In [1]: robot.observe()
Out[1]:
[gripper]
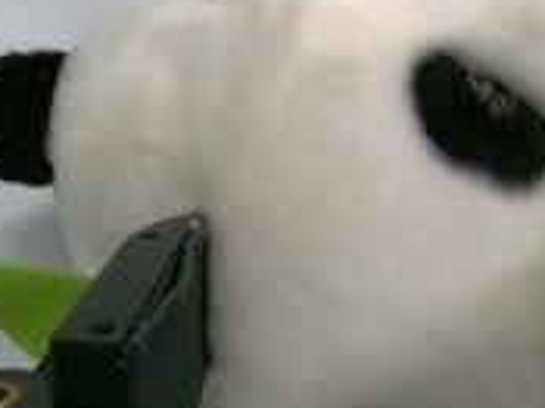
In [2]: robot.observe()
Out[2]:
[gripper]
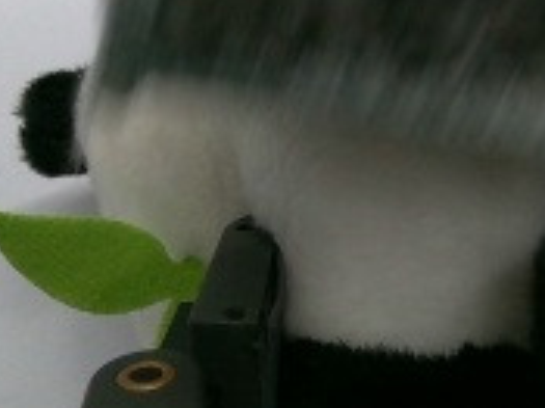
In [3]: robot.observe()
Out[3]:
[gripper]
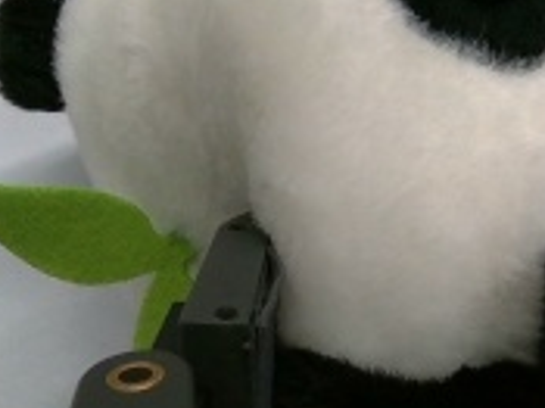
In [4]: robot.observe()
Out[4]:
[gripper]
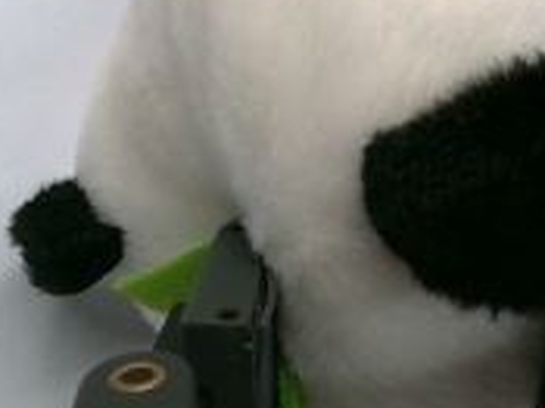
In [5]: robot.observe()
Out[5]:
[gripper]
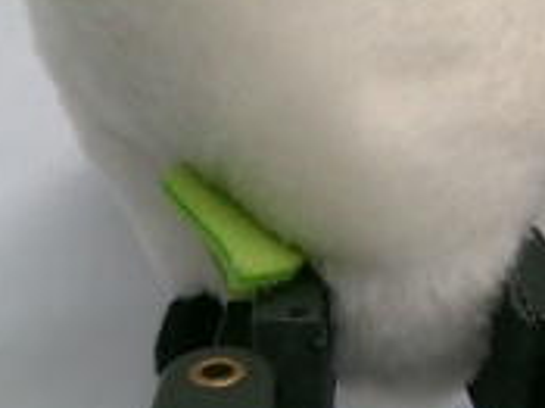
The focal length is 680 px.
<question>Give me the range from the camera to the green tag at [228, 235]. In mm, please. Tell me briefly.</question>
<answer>88 millimeters.</answer>
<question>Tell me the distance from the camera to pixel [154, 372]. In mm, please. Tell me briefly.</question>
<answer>Roughly 152 millimeters from the viewpoint.</answer>
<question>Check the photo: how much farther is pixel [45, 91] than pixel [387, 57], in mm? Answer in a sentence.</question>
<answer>Pixel [45, 91] sits 99 millimeters further back.</answer>
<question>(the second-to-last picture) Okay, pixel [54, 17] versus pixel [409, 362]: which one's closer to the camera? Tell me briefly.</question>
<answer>Going with pixel [409, 362].</answer>
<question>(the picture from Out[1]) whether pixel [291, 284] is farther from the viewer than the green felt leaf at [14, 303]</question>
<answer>No</answer>
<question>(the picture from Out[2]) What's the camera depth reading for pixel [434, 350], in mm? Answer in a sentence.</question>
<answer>I'd estimate 88 millimeters.</answer>
